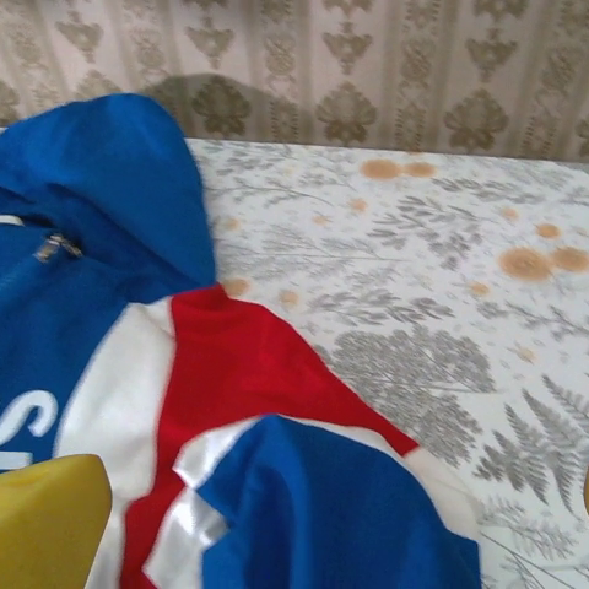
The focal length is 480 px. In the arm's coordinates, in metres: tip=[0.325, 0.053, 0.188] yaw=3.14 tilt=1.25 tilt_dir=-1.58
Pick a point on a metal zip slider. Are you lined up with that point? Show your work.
Metal zip slider: pixel (57, 239)
Where the gripper would land if lowered vertically: below the image
Gap right in the image ≈ -0.177 m
Gap up in the image ≈ 0.199 m
Image right, in the arm's axes = (cos(yaw), sin(yaw)) = (cos(3.14), sin(3.14)) = (-1.000, 0.002)
Image up, in the arm's axes = (-sin(yaw), cos(yaw)) = (-0.002, -1.000)
Move = gap right * image right + gap up * image up = -0.177 * (-1.000, 0.002) + 0.199 * (-0.002, -1.000) = (0.177, -0.199) m
Goal = tip + move = (0.325, 0.053) + (0.177, -0.199) = (0.502, -0.146) m
Length of the move = sqrt(0.177^2 + (-0.199)^2) = 0.266 m
Lined up (within 0.02 m)? 0.266 >= 0.02, so no
